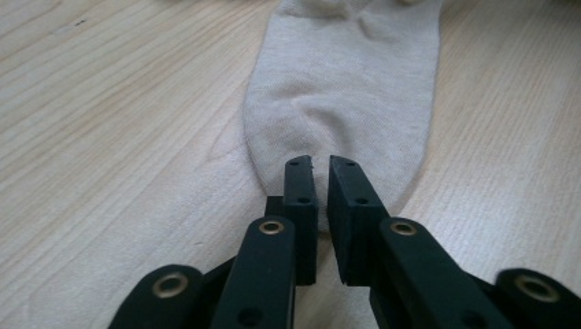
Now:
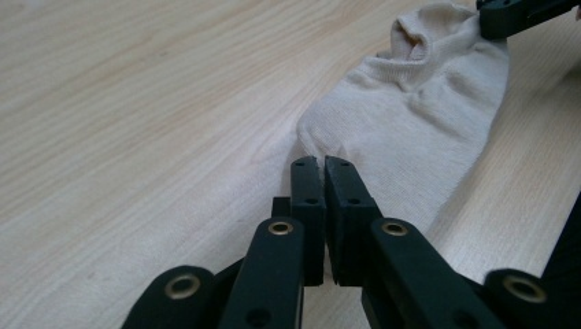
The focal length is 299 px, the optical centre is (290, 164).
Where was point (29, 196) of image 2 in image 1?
out of view
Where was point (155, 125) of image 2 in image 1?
[75, 121]
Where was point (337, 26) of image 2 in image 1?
out of view
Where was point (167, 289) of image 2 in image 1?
on the gripper
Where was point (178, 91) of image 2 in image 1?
[104, 71]
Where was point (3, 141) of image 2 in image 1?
out of view
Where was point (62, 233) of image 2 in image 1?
out of view
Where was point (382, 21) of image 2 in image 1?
out of view
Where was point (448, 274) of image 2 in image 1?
on the gripper
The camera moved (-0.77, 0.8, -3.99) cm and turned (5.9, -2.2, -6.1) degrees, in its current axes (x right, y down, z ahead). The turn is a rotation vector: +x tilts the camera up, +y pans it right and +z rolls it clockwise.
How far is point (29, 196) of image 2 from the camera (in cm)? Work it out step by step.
Same point in image 1: out of view, so can't triangulate
Depth by eye ≈ 14.5 cm
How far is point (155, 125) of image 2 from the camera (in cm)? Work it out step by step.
Same point in image 1: (75, 121)
Lens distortion: small
Corrected for the turn = (75, 121) rotated by (-5.9, 2.2, 6.1) degrees = (98, 132)
Disparity in x = 98 − 155 = -57 px
Pixels from centre = 98 − 290 = -192 px
Depth = (focal length × move right − pixels from centre × move ahead) / disparity = (299 × (-0.77) − (-192) × (-3.99)) / (-57) = (-230.23 − 766.08) / (-57) = -996.31 / (-57) = 17.5 cm
